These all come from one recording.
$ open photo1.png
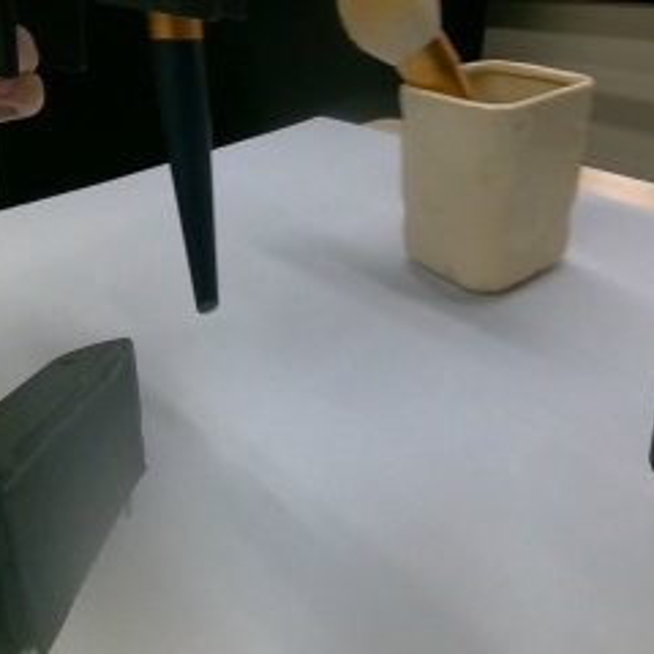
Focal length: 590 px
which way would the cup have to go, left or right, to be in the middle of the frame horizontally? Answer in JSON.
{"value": "left"}

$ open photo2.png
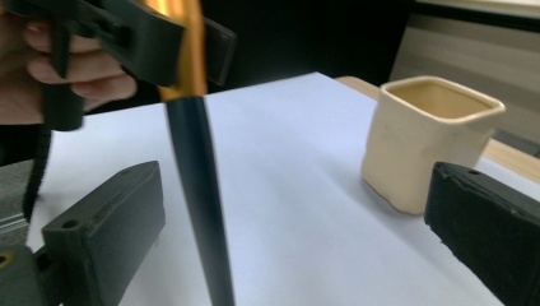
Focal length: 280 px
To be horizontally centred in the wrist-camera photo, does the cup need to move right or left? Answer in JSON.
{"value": "left"}

